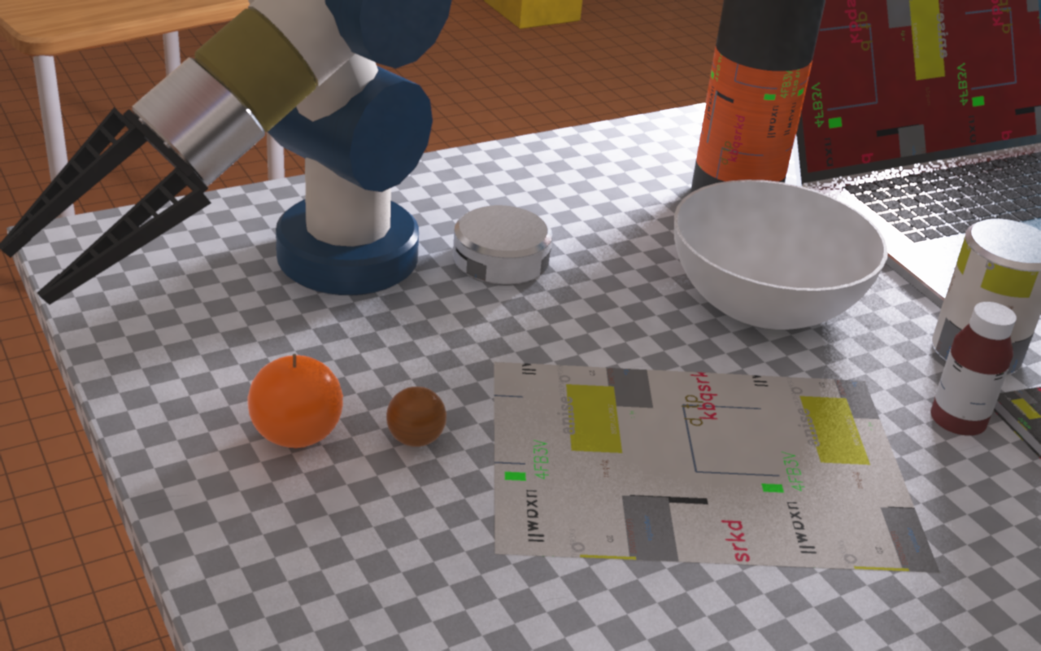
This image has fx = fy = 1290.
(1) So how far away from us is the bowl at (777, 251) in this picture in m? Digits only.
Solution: 1.155
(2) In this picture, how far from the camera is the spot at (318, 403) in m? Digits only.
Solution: 0.880
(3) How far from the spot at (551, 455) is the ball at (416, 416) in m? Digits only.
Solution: 0.104
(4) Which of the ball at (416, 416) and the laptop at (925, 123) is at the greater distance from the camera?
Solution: laptop
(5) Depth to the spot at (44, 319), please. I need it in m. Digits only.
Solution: 1.021
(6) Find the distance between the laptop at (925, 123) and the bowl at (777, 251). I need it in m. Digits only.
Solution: 0.296
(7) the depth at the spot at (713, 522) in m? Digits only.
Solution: 0.883
